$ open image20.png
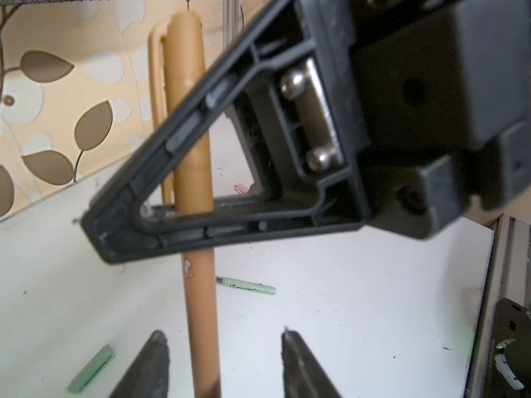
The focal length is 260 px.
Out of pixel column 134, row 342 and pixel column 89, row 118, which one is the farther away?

Pixel column 89, row 118.

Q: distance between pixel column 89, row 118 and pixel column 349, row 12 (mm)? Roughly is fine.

604 millimetres.

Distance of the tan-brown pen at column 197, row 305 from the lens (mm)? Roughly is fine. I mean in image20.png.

86 millimetres.

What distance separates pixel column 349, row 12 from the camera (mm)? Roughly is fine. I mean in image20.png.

72 millimetres.

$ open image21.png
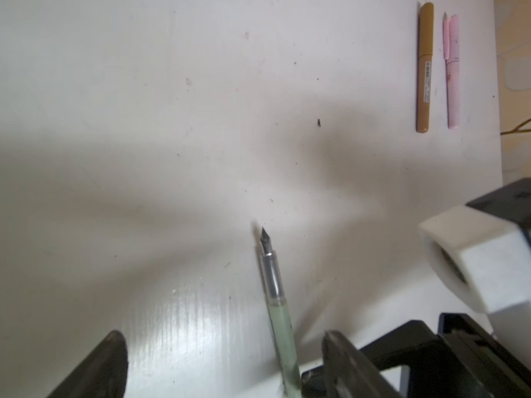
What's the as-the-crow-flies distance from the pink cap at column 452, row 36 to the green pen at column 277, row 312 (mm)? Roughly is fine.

406 millimetres.

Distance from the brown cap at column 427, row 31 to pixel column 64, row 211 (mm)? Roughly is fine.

388 millimetres.

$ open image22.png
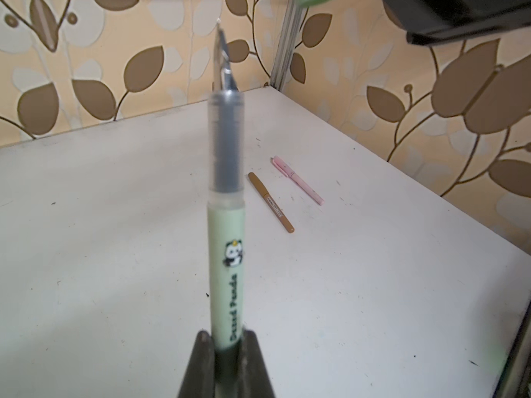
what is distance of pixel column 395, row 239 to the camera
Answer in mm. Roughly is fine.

475 millimetres.

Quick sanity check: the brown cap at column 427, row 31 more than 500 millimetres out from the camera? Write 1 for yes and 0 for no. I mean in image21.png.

0

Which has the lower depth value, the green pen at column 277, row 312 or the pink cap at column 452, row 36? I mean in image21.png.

The green pen.

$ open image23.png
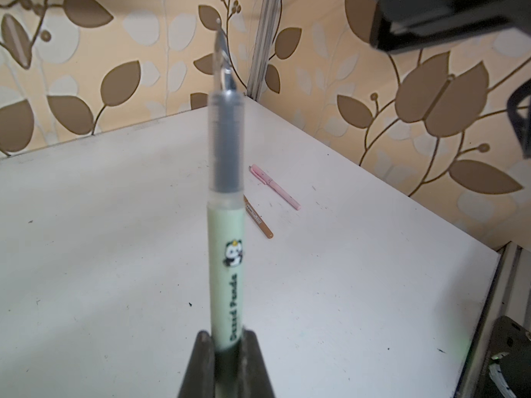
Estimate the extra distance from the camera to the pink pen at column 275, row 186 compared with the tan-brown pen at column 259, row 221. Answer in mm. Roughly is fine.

78 millimetres.

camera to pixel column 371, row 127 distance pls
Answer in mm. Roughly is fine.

692 millimetres.

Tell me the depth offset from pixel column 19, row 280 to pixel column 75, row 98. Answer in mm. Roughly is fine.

196 millimetres.

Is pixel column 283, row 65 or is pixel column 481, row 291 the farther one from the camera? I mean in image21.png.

Pixel column 283, row 65.

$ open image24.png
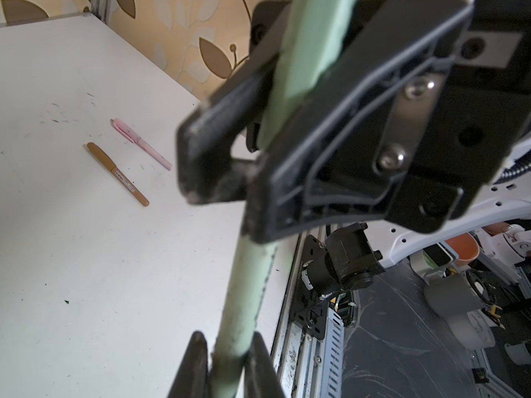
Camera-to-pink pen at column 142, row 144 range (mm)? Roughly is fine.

456 millimetres.

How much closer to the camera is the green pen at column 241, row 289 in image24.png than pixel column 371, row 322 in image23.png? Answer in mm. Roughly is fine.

313 millimetres.

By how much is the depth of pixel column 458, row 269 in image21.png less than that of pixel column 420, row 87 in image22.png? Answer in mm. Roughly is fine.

504 millimetres.

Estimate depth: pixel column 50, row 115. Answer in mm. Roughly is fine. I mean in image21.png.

92 millimetres.

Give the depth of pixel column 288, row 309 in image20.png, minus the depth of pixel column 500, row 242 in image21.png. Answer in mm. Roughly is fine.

287 millimetres.

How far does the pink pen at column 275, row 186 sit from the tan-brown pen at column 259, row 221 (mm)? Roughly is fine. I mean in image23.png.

103 millimetres.

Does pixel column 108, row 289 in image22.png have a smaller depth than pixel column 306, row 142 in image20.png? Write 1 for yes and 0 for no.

0

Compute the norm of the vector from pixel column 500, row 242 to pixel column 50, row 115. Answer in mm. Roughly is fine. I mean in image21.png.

173 millimetres.

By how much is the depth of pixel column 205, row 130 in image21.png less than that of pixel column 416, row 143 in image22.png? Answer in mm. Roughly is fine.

519 millimetres.

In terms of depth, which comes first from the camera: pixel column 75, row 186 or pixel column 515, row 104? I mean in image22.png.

Pixel column 75, row 186.

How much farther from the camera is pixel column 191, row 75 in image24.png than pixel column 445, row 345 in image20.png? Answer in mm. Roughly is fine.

303 millimetres.

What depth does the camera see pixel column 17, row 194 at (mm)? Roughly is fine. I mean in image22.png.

349 millimetres.

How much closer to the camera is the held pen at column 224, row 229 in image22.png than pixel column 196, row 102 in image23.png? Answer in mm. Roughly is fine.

646 millimetres.

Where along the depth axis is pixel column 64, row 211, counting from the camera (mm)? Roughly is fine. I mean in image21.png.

94 millimetres.

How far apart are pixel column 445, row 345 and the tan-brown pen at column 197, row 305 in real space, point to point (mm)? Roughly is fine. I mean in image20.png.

428 millimetres.

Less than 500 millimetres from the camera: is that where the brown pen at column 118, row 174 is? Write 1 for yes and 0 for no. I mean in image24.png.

1

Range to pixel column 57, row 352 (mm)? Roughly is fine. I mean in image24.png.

245 millimetres.

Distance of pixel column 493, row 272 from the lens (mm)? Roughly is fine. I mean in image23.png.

514 millimetres.

